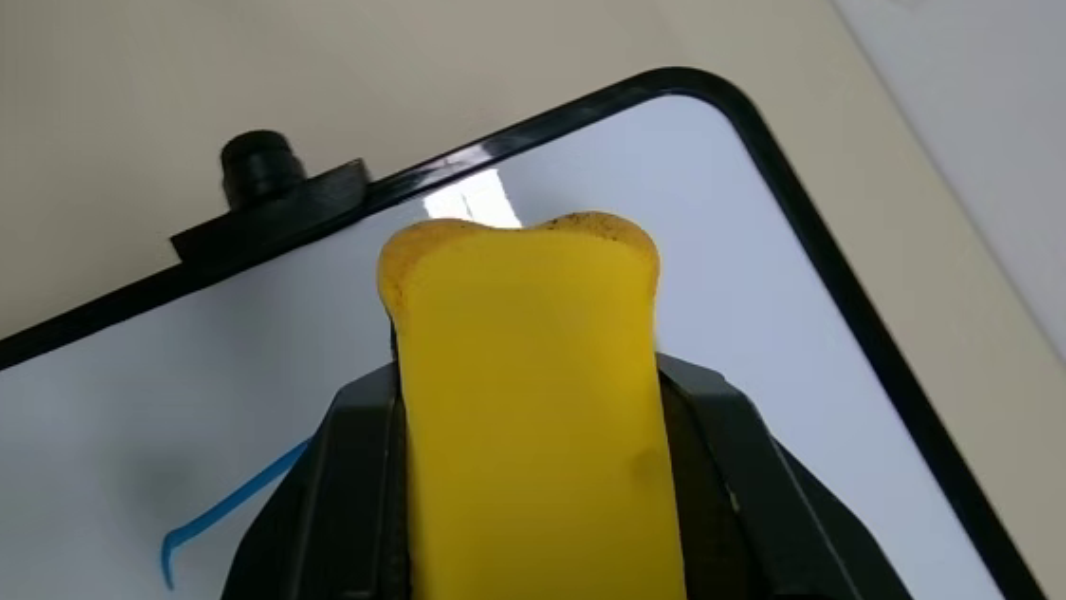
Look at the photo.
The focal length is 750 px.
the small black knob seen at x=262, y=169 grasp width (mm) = 13
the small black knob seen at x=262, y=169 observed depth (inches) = 5.0
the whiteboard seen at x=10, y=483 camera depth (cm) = 12.2
